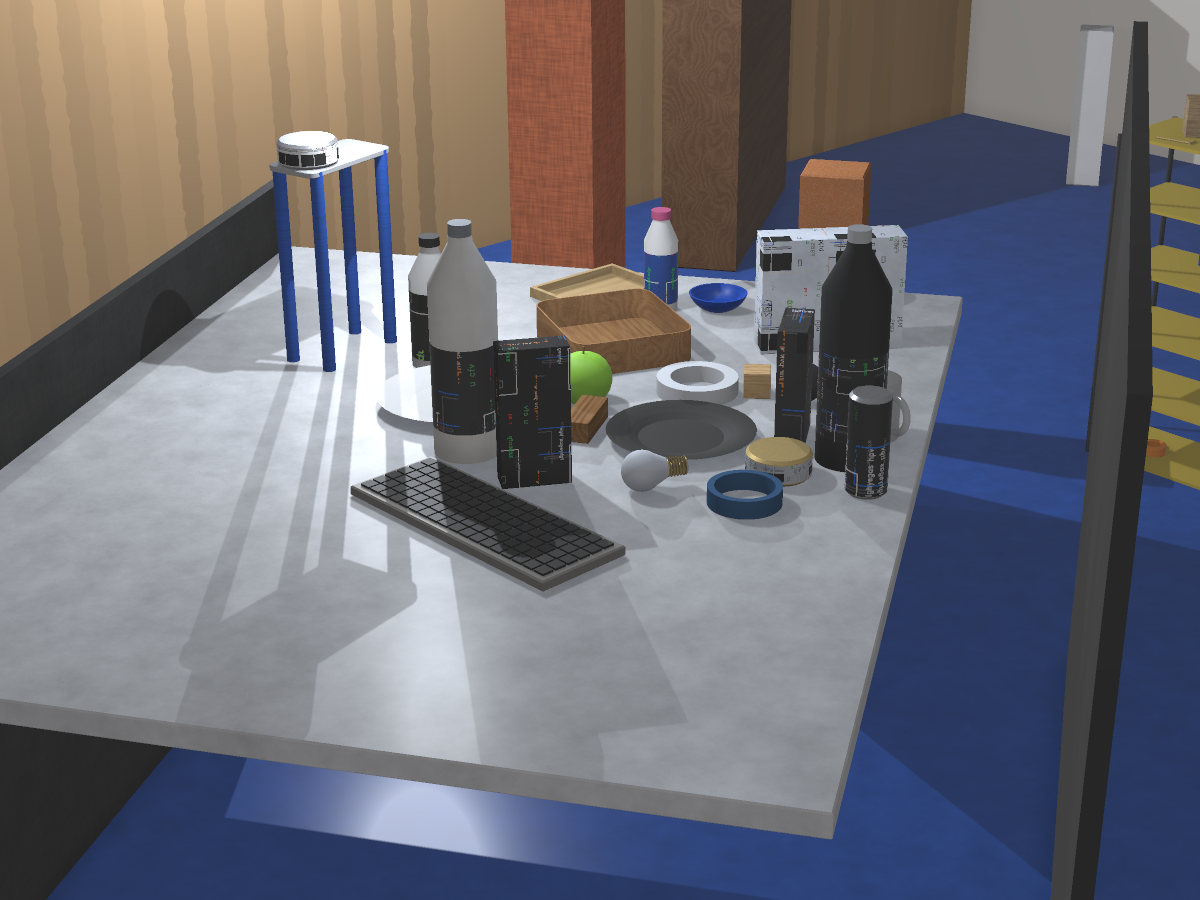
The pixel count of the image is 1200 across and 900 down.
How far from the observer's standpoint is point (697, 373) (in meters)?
2.76

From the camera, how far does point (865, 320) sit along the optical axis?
239.6 cm

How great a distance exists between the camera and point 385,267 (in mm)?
2864

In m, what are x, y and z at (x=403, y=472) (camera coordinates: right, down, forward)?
(-0.247, 0.028, 2.449)

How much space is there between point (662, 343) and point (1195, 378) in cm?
211.2

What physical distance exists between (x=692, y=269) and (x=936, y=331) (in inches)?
90.95

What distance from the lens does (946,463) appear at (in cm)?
406.0

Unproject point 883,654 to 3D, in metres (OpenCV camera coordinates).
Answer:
(0.487, 0.351, 3.339)

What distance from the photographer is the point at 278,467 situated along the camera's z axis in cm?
250.6

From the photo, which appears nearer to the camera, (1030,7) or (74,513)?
(74,513)

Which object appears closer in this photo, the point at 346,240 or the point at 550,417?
the point at 550,417

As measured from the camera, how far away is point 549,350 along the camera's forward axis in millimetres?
2378

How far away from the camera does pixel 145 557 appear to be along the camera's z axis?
227.6 centimetres

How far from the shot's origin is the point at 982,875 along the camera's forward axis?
9.078ft

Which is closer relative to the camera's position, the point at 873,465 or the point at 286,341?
the point at 873,465

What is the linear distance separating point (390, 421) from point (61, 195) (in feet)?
7.03

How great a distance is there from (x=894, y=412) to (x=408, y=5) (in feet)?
9.22
